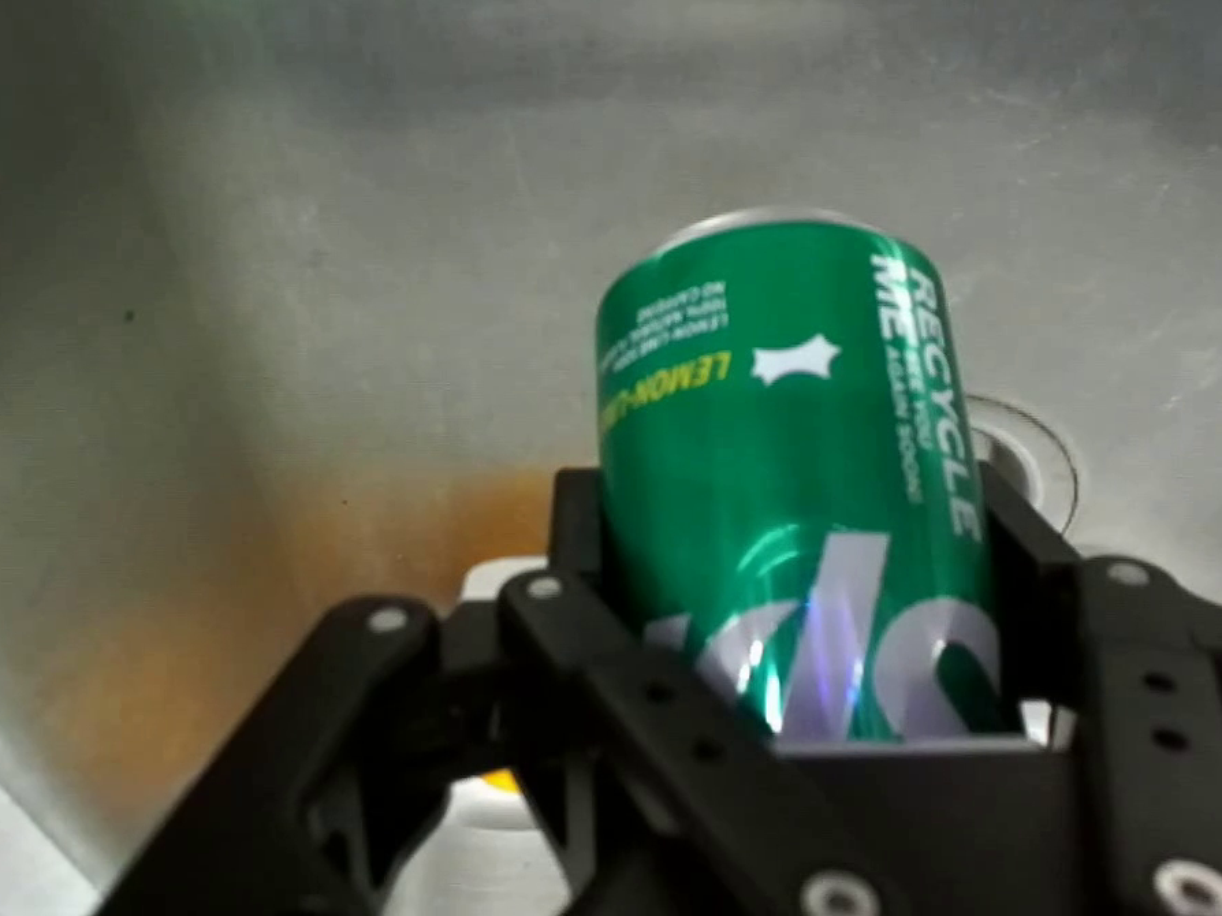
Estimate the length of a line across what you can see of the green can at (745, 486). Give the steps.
Physical size ≈ 5.2 cm
Edges: (605, 502), (976, 460)
Apparent size = √((976 - 605)² + (502 - 460)²) = 373 px
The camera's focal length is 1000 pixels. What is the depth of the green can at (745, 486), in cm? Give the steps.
Distance = focal length × physical size / apparent size = 1000 × 5.2 / 373 = 13.9 cm
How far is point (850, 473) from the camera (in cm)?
12.9
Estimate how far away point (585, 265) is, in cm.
23.4
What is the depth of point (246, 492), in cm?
23.2
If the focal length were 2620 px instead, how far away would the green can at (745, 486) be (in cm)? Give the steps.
Distance = focal length × physical size / apparent size = 2620 × 5.2 / 373 = 36.5 cm
